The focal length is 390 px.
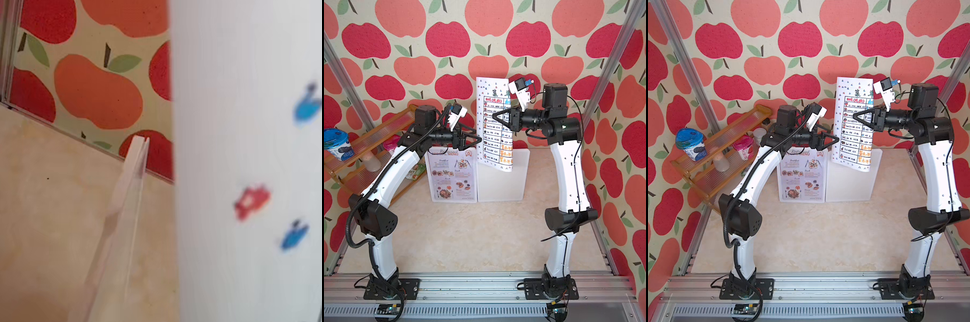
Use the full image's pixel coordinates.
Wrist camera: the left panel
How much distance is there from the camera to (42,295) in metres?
0.52

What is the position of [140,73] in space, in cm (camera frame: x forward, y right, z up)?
(71.5, -4.0, 15.3)

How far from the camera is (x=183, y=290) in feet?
0.24

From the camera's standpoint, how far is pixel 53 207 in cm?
61.4

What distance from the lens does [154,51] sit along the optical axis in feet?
2.25

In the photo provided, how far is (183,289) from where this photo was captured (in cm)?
7.4

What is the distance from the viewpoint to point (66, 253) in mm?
571

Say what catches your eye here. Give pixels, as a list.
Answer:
- white rack (108,265)
- paper (279,82)

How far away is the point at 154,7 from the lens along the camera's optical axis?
643mm

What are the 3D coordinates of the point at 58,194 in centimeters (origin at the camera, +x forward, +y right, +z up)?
(63.5, -17.0, -4.8)

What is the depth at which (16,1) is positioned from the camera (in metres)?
0.67

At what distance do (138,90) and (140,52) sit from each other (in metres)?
0.07
